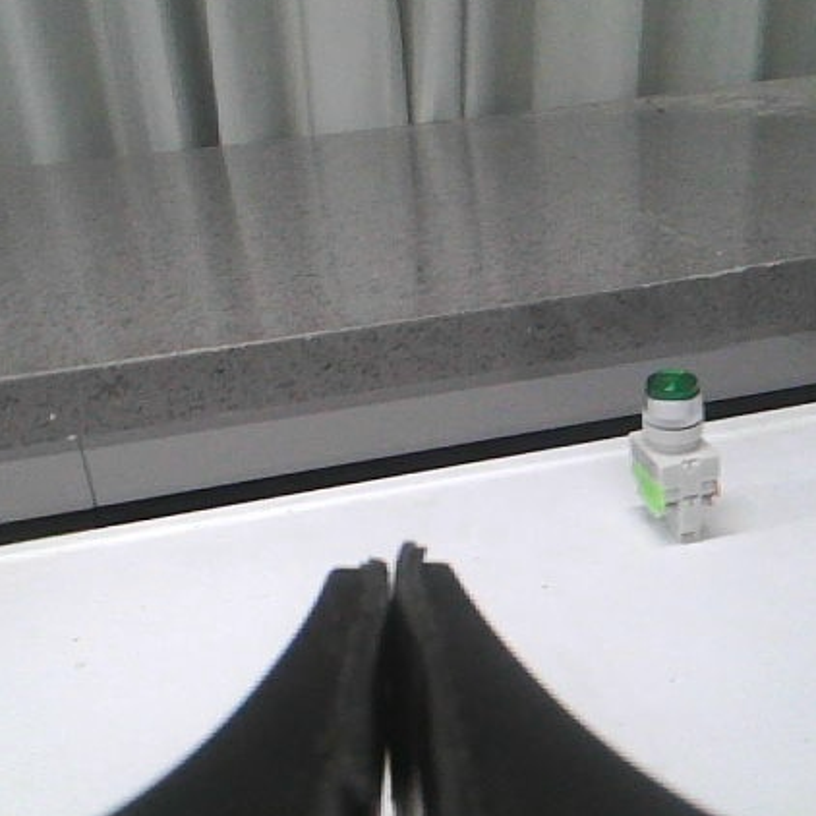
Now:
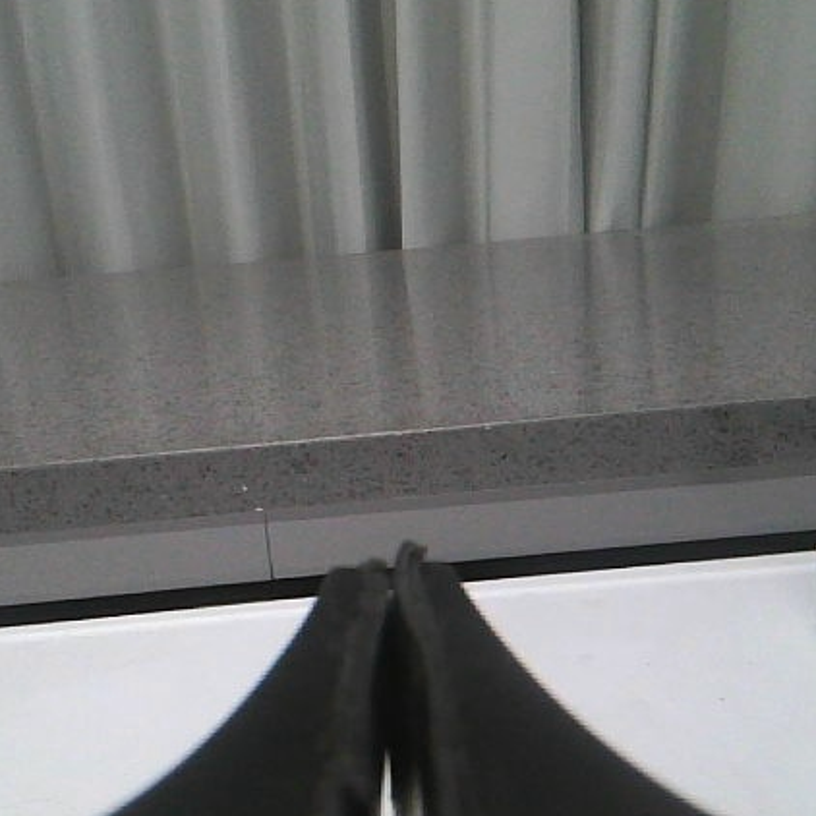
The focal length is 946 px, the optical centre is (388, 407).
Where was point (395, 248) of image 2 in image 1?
[212, 145]
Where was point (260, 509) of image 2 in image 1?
[72, 437]
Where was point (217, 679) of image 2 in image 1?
[38, 619]
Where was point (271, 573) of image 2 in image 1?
[93, 501]
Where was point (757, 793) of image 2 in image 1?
[575, 675]
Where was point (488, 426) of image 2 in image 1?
[309, 335]
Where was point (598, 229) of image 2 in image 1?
[422, 120]
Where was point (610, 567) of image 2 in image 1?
[439, 467]
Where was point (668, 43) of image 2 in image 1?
out of view
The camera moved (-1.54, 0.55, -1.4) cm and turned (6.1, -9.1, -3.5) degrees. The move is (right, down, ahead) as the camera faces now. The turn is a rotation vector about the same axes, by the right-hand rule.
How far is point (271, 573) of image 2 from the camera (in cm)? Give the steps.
Match in image 1: (93, 501)
Lens distortion: small
Corrected for the turn = (93, 501) rotated by (-6.1, 9.1, 3.5) degrees = (240, 586)
Parallax in x = 240 - 271 = -31 px
Pixels from centre = 240 - 388 = -148 px
Depth = (focal length · move right - pixels from centre · move ahead) / parallax = (946 · (-1.54) - (-148) · (-1.4)) / (-31) = (-1456.84 - 207.2) / (-31) = -1664.04 / (-31) = 53.7 cm
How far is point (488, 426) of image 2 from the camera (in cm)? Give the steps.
Match in image 1: (309, 335)
Lens distortion: small
Corrected for the turn = (309, 335) rotated by (-6.1, 9.1, 3.5) degrees = (461, 436)
Parallax in x = 461 - 488 = -27 px
Pixels from centre = 461 - 388 = 73 px
Depth = (focal length · move right - pixels from centre · move ahead) / parallax = (946 · (-1.54) - 73 · (-1.4)) / (-27) = (-1456.84 - (-102.2)) / (-27) = -1354.64 / (-27) = 50.2 cm
